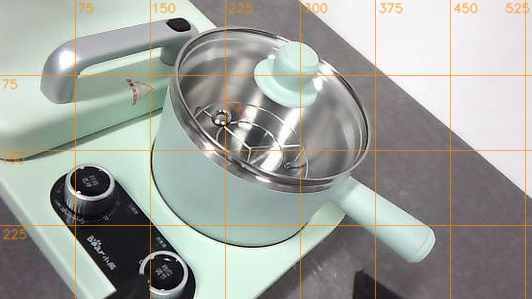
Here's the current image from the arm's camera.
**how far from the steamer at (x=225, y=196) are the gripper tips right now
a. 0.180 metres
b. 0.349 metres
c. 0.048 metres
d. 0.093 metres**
a

